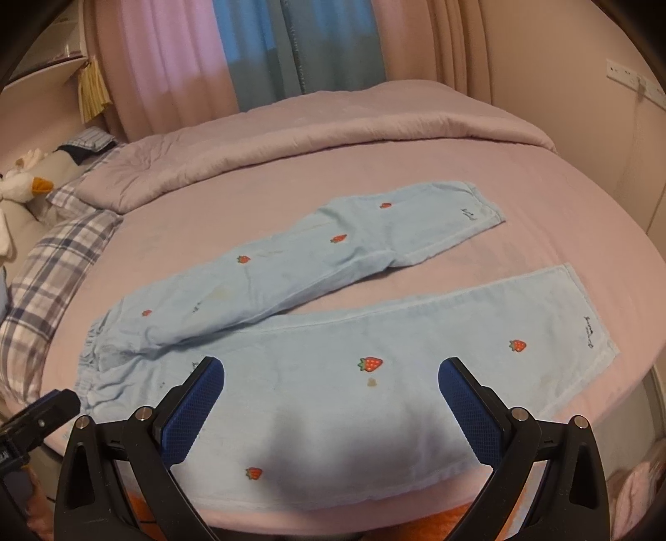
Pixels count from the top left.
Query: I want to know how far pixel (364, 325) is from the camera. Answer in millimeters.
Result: Pixel (364, 325) lies at roughly 236mm from the camera.
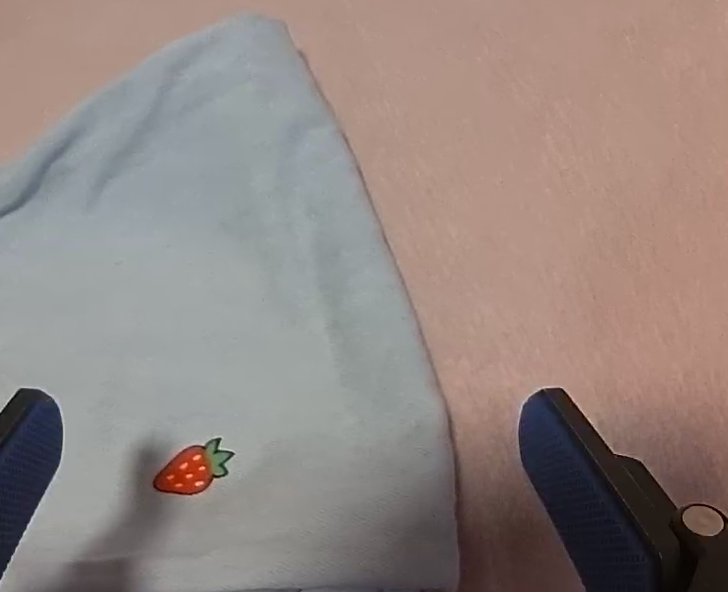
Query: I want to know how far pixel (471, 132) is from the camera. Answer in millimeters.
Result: Pixel (471, 132) lies at roughly 178mm from the camera.
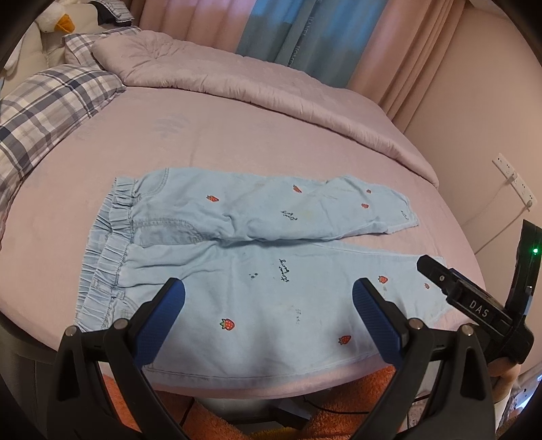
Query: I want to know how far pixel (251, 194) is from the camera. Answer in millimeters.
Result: Pixel (251, 194) lies at roughly 328mm from the camera.
